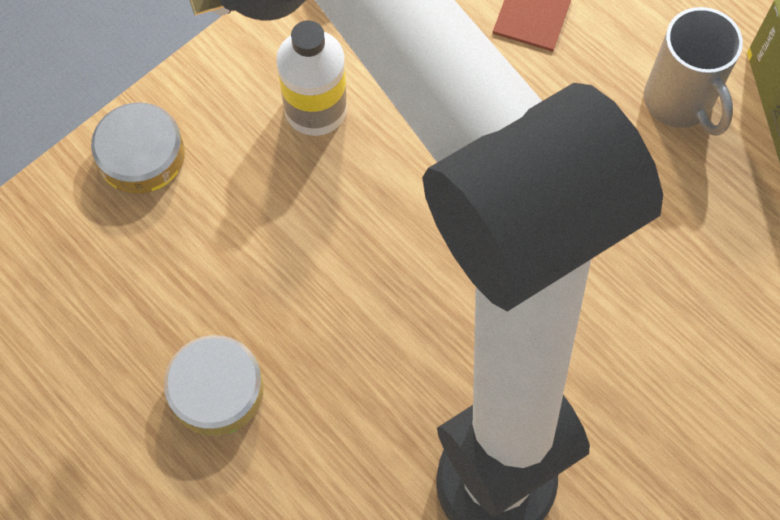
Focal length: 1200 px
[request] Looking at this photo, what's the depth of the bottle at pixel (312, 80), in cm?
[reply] 109.1 cm.
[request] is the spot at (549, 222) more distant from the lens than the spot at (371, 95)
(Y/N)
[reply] N.
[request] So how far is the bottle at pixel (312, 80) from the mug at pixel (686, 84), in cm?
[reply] 34.7 cm.
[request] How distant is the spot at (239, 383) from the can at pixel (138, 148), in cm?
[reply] 25.4 cm.
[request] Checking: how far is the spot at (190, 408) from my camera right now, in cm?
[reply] 104.0 cm.
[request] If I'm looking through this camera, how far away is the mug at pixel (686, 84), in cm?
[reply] 111.3 cm.
